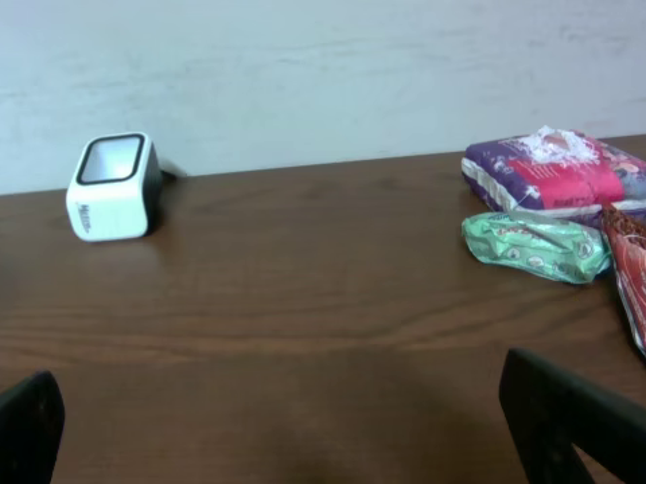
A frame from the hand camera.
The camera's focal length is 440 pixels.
Prompt: Before the grasp: does the green packet seen at x=533, y=242 fit within a 0.03 metres grip aperture? Write 1 for yes and 0 for no.
Response: 0

Prompt: Can you tell how far the green packet seen at x=533, y=242 is from the camera (meters)? Just the number.
Response: 0.354

